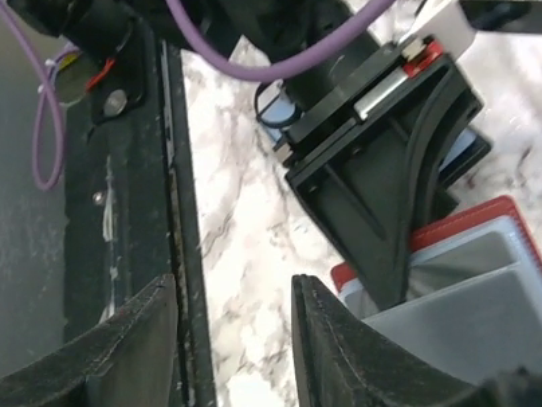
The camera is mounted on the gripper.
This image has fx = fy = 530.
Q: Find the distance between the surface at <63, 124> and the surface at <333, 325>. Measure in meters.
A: 0.539
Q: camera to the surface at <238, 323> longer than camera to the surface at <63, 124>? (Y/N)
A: N
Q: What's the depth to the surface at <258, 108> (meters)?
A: 0.436
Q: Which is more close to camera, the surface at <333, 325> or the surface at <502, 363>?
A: surface at <333, 325>
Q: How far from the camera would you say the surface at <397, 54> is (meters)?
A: 0.249
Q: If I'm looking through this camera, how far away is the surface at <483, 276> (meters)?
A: 0.241
